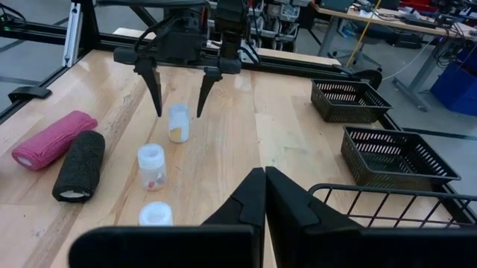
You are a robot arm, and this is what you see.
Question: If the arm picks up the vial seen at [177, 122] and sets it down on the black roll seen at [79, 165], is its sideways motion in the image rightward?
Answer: no

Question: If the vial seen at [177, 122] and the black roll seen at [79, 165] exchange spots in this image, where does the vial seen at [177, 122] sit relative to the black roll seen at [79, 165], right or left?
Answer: left

